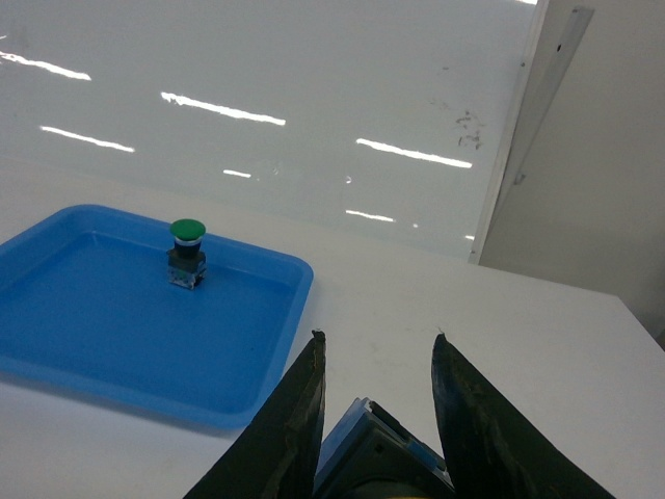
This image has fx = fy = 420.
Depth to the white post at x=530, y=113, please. Around 66.2 centimetres.
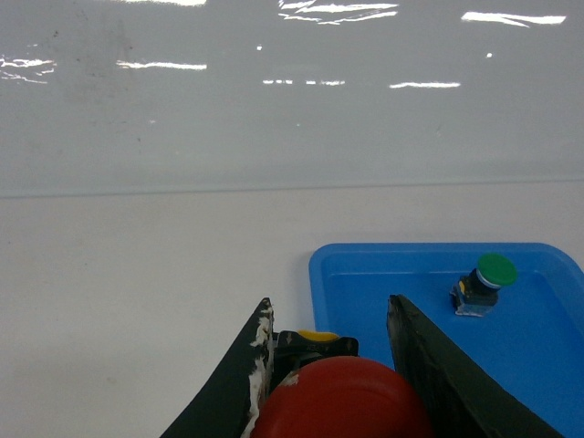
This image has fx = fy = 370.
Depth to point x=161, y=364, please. Around 35.7 centimetres.
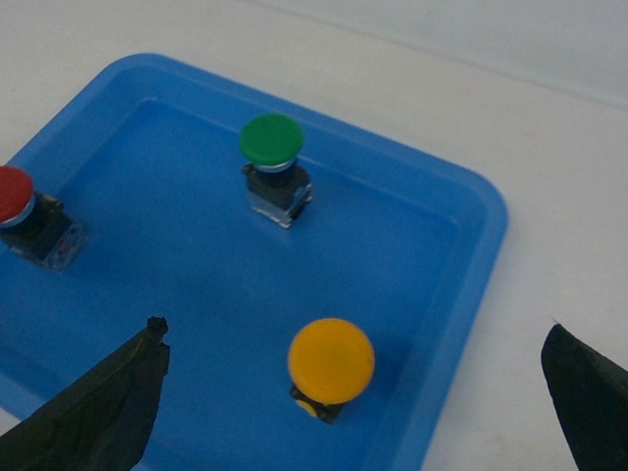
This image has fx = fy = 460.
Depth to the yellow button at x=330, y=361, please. Around 21.8 centimetres.
